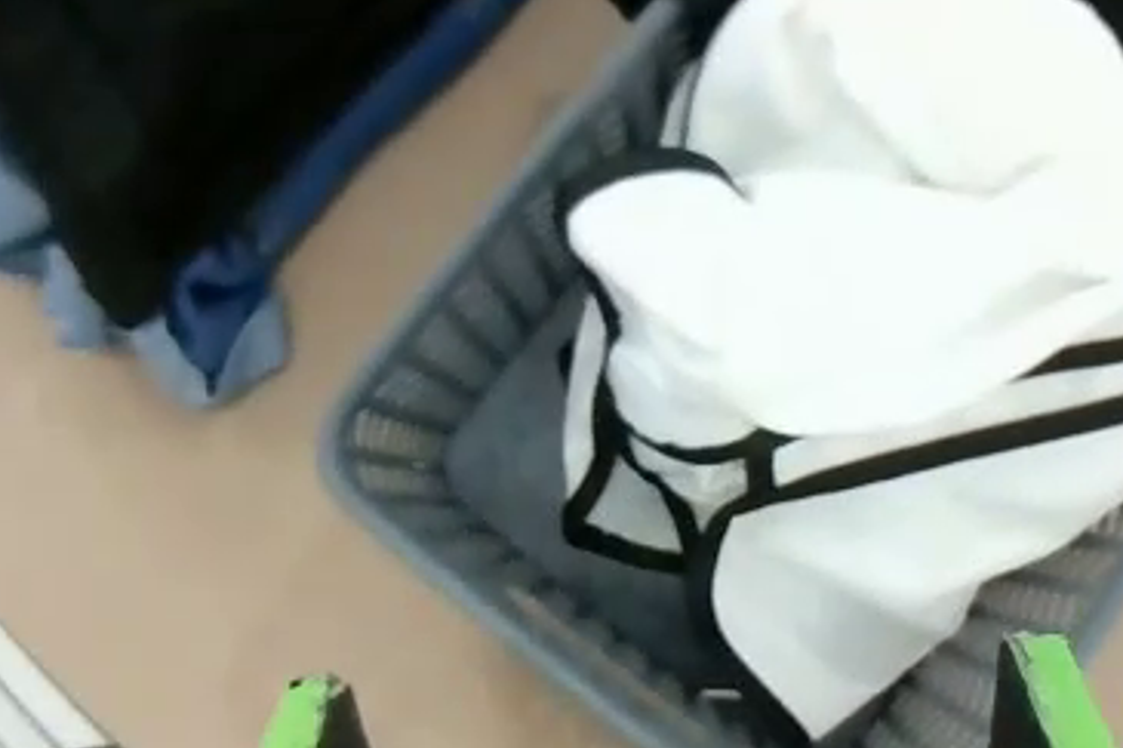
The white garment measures one hundred seventy-seven millimetres across.
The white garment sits three hundred six millimetres from the camera.
